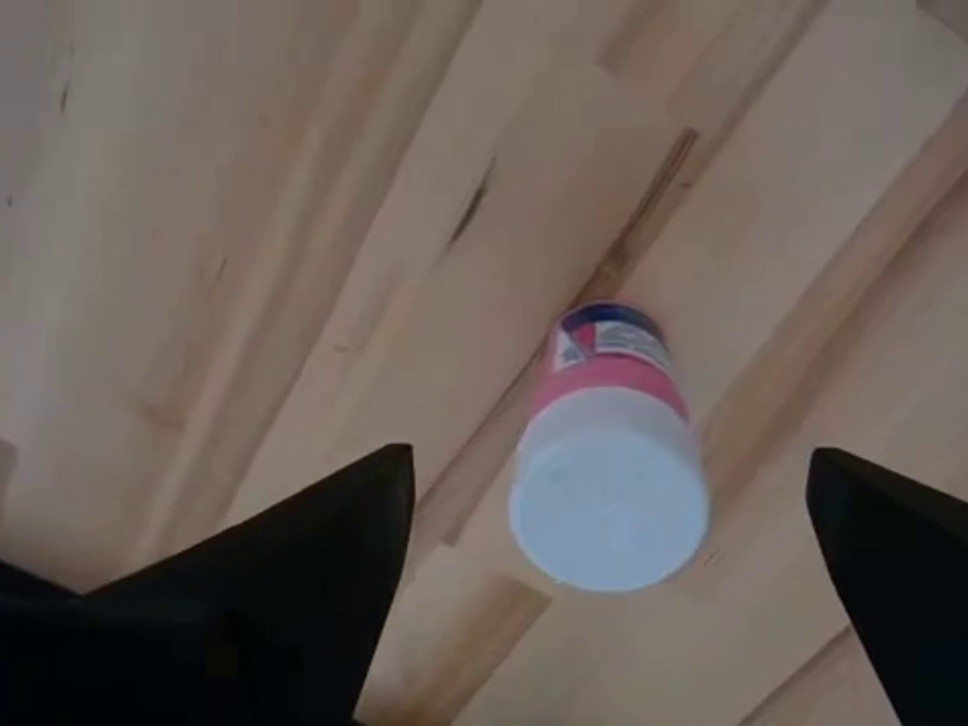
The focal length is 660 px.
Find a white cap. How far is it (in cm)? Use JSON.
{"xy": [614, 474], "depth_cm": 11.8}
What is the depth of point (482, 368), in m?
0.20
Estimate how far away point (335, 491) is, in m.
0.09
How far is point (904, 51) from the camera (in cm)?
15.7
